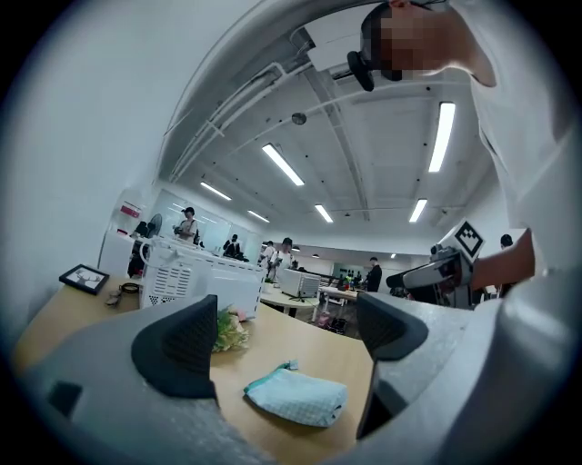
The depth of the spot at 199,142 is two hundred twenty-four centimetres.
Subtracting the depth of the spot at 406,151 from that of the spot at 365,219 gives two hundred ninety-seven centimetres.
Going straight from the spot at 199,142 to the spot at 365,219 covers five hundred sixty-nine centimetres.
The camera sees the spot at 251,196 at a depth of five hundred seventy-six centimetres.
The spot at 416,244 sits three hundred sixty-six centimetres from the camera.
From the lens, the spot at 328,167 is about three hundred thirty-two centimetres away.
The camera is separated from the spot at 205,240 by four hundred seventy-five centimetres.
Between the spot at 406,151 and the spot at 328,167, the distance is one hundred eighty-five centimetres.
